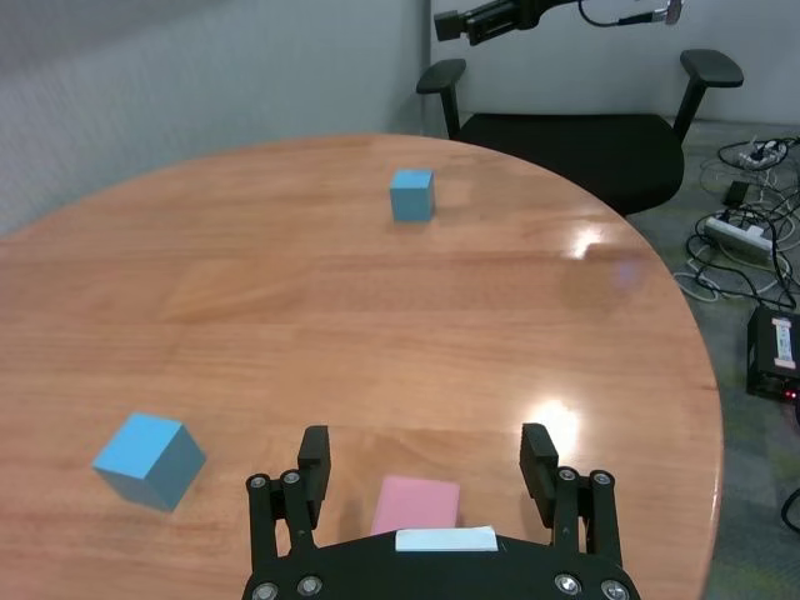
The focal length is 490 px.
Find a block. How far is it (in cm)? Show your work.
Position in the image: (151, 461)
Edge pixels: (124, 496), (182, 424)
Span in the image = √((182 - 124)² + (496 - 424)²) = 92 px
Real span ≈ 4.3 cm
Depth = focal length · real span / span in the image = 490 · 4.3 / 92 = 22.9 cm
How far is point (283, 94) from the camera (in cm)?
82.3
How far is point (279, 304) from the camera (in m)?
0.336
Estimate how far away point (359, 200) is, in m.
0.432
